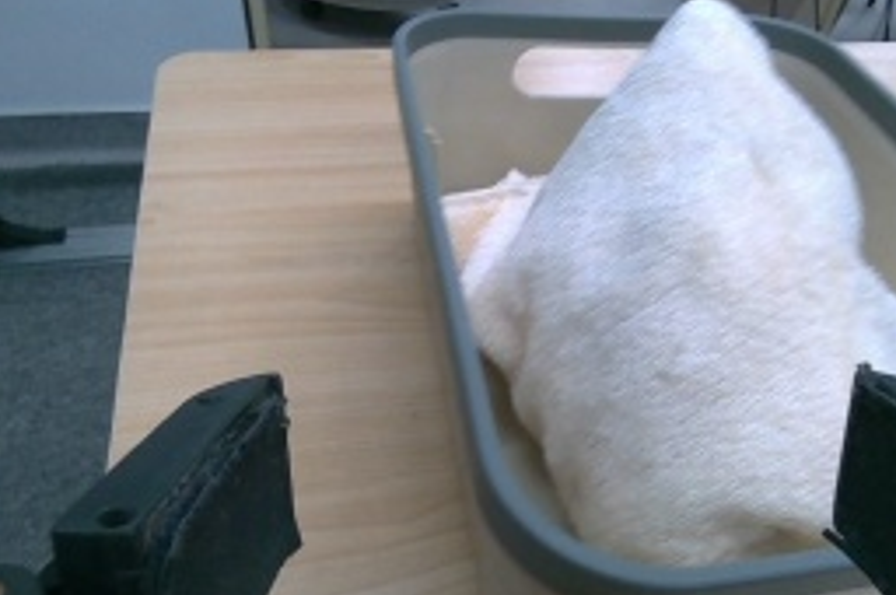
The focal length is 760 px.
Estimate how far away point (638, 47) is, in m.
0.34
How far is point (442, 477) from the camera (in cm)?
26.5
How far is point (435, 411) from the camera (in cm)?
28.5
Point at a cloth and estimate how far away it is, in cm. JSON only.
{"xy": [698, 306], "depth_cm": 18.1}
